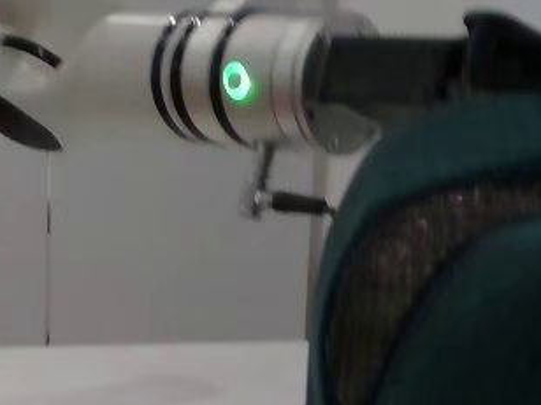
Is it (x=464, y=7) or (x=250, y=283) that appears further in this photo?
(x=250, y=283)

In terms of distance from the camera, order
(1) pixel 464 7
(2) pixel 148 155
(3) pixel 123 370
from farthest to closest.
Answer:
1. (2) pixel 148 155
2. (1) pixel 464 7
3. (3) pixel 123 370

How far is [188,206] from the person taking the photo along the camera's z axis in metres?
1.403

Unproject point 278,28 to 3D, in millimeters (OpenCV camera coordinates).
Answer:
(3, -64, 398)

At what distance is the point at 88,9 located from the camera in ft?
1.514

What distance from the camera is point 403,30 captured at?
1.211 metres

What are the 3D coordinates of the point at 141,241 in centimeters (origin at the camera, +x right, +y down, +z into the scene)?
(-16.5, 5.0, 138.2)

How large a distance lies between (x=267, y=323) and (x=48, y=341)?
11.09 inches

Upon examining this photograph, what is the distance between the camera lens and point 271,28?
400 millimetres

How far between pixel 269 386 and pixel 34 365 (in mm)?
146

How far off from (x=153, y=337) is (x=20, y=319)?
166mm

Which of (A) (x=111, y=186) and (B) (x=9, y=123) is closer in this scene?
(B) (x=9, y=123)

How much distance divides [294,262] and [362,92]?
3.515 feet

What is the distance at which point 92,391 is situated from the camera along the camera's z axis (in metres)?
0.614

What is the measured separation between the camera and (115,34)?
0.444 m

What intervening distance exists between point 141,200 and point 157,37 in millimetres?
971

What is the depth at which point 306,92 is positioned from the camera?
0.384 metres

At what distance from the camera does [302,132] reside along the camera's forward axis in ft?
1.289

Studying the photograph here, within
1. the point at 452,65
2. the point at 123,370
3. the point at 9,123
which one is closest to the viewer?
the point at 452,65

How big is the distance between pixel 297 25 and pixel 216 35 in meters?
0.034

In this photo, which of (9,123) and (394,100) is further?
(9,123)

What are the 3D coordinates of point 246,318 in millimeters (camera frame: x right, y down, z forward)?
(-32, 155, 1417)

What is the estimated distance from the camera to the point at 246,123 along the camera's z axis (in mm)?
406
